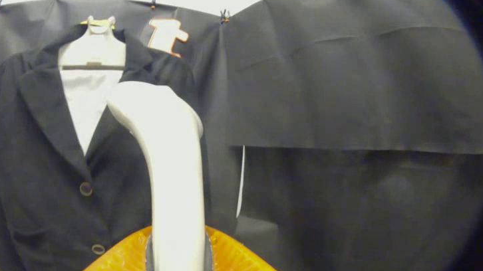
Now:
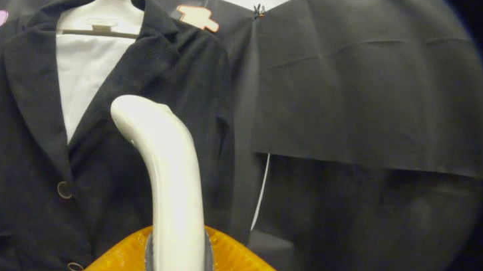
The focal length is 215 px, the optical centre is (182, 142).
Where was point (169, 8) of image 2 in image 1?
[143, 23]
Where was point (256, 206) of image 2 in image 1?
[238, 194]
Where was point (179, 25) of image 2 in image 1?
[153, 54]
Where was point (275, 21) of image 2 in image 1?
[239, 26]
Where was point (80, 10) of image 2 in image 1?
[73, 46]
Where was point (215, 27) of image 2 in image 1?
[185, 37]
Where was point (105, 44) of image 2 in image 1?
[100, 78]
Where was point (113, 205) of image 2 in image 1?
[122, 196]
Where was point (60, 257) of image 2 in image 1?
[86, 242]
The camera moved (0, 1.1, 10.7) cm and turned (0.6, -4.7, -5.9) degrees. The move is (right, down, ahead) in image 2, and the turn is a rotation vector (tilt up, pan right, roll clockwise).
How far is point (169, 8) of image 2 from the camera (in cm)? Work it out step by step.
Match in image 1: (143, 23)
Lens distortion: too large to triangulate
Depth by eye ≈ 74.7 cm
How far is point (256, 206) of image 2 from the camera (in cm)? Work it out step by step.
Match in image 1: (238, 194)
Lens distortion: too large to triangulate
Depth by eye ≈ 85.8 cm
